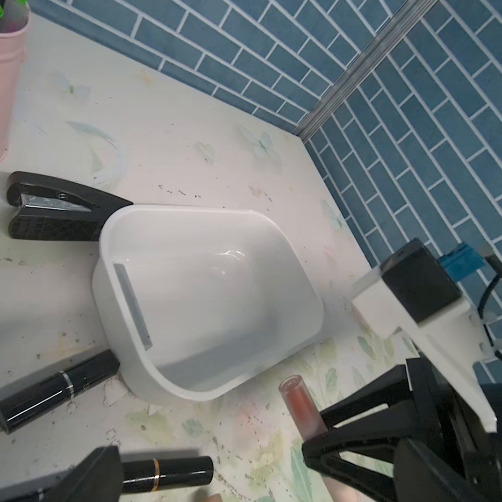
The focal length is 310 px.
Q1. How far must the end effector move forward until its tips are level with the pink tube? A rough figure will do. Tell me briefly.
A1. 91 millimetres from the fingertips.

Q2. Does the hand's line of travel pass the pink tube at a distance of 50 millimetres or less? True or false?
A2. false

